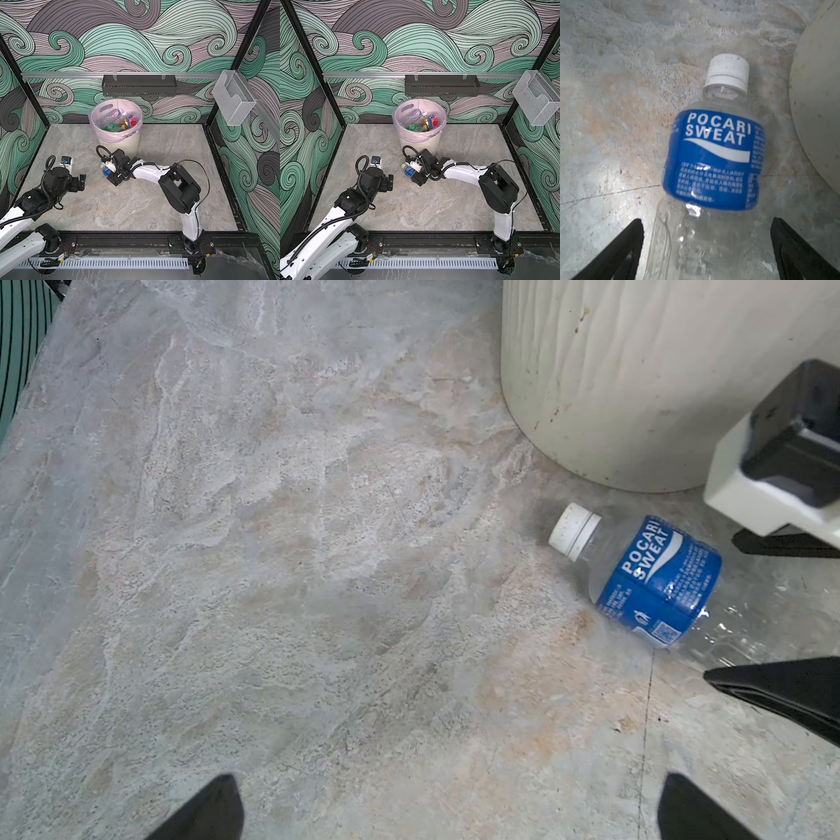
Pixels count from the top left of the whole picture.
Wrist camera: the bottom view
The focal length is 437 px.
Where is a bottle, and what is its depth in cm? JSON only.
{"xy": [649, 578], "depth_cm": 23.7}
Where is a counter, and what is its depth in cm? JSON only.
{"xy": [240, 545], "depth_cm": 31.6}
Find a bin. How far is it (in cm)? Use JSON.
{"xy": [678, 310], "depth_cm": 20.0}
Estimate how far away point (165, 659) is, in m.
0.283
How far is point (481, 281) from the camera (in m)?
0.438
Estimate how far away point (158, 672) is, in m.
0.279
